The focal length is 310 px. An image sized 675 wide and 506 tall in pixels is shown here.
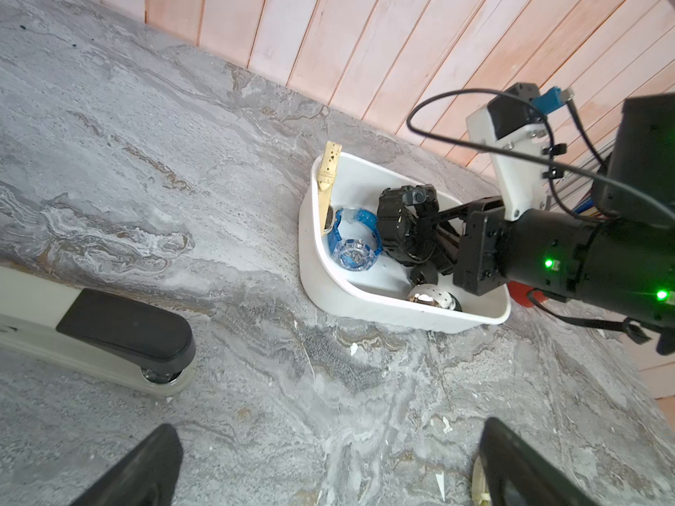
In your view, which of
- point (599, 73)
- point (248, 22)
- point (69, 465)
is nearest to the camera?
point (69, 465)

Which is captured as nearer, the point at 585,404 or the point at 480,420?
the point at 480,420

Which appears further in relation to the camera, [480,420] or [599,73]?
[599,73]

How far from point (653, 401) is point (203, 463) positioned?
0.72 metres

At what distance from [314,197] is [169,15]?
34.8 cm

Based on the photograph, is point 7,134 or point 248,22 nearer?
point 7,134

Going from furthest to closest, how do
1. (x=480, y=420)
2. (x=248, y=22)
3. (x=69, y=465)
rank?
(x=248, y=22), (x=480, y=420), (x=69, y=465)

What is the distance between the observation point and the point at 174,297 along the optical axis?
0.24 metres

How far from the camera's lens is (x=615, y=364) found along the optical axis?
52.5 centimetres

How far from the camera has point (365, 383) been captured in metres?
0.28

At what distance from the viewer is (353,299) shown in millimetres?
249

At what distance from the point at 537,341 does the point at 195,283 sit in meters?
0.46

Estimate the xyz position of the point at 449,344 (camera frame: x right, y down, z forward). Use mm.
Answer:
(129, 100, 355)

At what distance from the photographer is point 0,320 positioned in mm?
155

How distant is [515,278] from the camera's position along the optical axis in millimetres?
243

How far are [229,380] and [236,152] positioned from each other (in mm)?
230

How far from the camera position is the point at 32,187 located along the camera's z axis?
0.22 m

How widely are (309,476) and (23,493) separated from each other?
16.2 cm

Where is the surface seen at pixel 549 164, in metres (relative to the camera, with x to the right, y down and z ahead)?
(0.141, -0.055, 0.209)

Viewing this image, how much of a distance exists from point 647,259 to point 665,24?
571mm

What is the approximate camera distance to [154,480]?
7.6 cm

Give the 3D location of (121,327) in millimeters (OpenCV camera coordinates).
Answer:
(-117, 38, 161)

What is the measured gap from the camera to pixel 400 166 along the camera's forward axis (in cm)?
50.1
